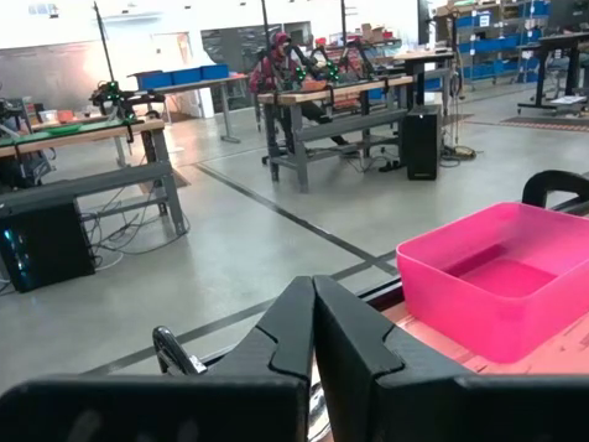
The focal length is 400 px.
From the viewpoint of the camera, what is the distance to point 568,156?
11.960 ft

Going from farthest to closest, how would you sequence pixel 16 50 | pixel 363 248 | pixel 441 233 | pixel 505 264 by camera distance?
pixel 16 50 > pixel 363 248 > pixel 505 264 > pixel 441 233

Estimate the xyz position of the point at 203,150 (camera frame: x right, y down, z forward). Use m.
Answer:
(-1.192, -0.923, 5.222)

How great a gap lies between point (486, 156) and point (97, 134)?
136.89 inches

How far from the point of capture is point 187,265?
8.295 feet

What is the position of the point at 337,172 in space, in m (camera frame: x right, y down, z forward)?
(0.430, -0.488, 4.097)

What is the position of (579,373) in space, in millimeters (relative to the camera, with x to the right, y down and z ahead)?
(218, 116, 311)

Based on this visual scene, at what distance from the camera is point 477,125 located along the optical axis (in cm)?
507.2

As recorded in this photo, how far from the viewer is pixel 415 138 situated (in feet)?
11.767

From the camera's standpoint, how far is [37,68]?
422.0 centimetres

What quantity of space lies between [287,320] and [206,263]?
251.8 cm

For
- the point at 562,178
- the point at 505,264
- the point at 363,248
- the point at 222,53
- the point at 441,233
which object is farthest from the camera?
the point at 222,53

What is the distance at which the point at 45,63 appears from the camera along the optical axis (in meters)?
4.237

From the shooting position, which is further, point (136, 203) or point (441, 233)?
point (136, 203)

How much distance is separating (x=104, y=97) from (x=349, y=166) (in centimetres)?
243.1

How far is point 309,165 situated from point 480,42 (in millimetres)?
3261

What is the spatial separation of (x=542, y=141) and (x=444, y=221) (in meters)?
2.235

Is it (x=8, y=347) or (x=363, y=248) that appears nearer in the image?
(x=8, y=347)

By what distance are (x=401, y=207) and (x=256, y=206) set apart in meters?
1.190

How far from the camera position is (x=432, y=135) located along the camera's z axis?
3518mm

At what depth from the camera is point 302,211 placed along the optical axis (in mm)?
3173

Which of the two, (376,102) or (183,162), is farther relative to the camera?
(183,162)

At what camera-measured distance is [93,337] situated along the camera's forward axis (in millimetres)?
1903
